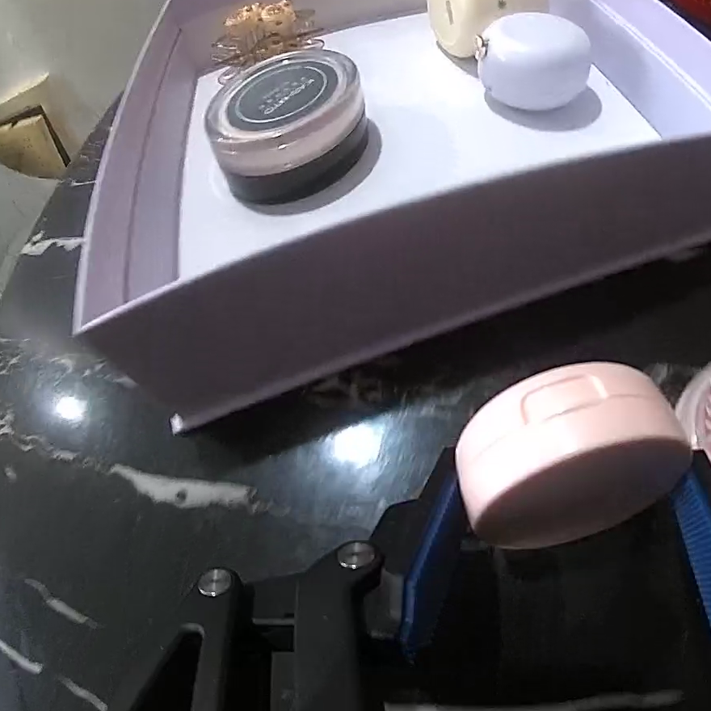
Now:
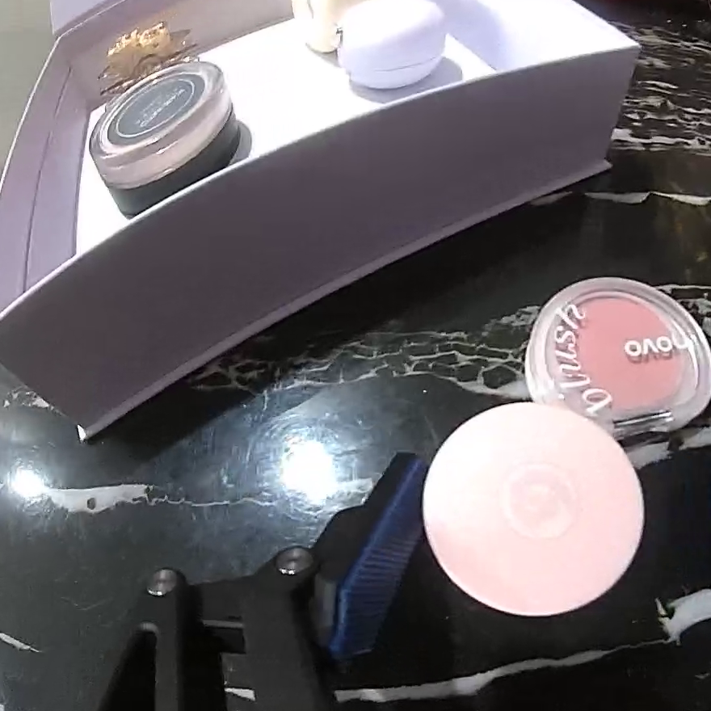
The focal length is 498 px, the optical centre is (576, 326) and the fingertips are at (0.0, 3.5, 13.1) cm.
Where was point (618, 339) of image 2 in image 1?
out of view
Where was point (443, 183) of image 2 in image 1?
[597, 235]
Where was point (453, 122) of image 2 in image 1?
[613, 181]
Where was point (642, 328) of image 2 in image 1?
out of view
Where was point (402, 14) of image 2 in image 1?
[548, 35]
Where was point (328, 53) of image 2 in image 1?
[462, 59]
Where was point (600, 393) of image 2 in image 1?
out of view
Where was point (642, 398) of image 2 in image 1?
out of view
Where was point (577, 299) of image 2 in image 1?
out of view
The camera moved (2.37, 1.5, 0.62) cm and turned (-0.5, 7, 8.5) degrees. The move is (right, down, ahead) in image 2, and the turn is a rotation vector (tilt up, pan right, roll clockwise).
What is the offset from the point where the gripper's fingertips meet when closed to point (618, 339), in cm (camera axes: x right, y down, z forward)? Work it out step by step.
In image 1: out of view, so can't triangulate
Depth ≈ 14.5 cm
Right of the camera = (x − centre x) × depth ÷ focal length = (618 − 576) × 14.5 ÷ 498 = 1.2 cm
Down from the camera = (y − centre y) × depth ÷ focal length = (339 − 326) × 14.5 ÷ 498 = 0.4 cm
From the fingertips = (right, down, depth) − fingertips = (1.2, 0.4, 14.5) − (0.0, 3.5, 13.1) = (1.2, -3.1, 1.4) cm
If I closed now, would that point be between the fingertips? no
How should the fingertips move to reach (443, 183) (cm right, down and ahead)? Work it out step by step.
In image 1: (597, 235)
Lens distortion: too large to triangulate
Depth ≈ 14.3 cm
Right of the camera ≈ -4.0 cm
Down from the camera ≈ -4.4 cm
From the fingertips = (right, down, depth) − fingertips = (-4.0, -4.4, 14.3) − (0.0, 3.5, 13.1) = (-4.0, -7.9, 1.2) cm
If I closed now, would that point be between the fingertips? no
